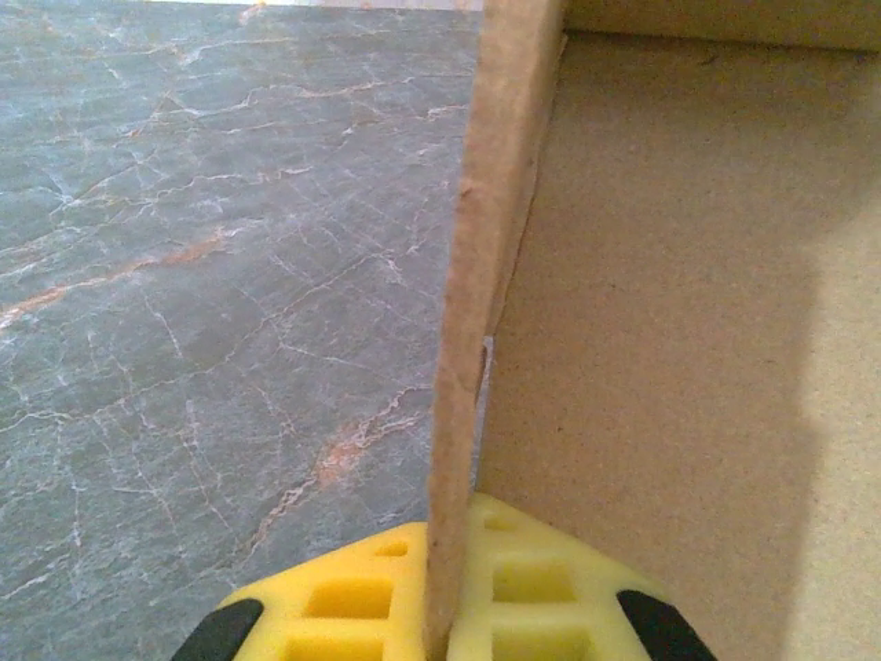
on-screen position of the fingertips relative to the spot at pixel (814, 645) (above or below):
above
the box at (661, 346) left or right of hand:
right
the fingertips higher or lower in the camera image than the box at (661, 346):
lower
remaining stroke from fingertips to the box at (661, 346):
3 centimeters
